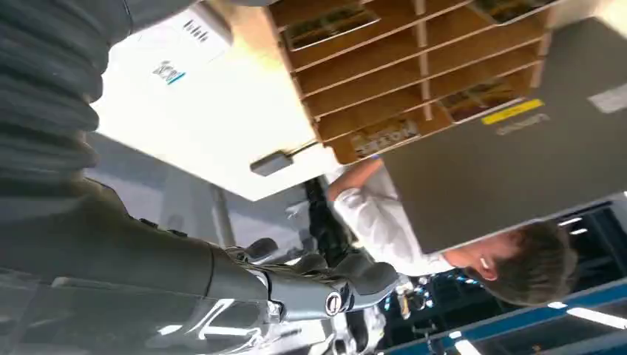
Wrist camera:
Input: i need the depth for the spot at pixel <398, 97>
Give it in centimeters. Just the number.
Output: 28.7
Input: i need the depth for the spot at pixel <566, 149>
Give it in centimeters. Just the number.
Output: 36.5
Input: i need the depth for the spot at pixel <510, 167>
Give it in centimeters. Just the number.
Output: 37.2
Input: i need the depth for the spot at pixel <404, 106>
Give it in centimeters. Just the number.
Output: 28.2
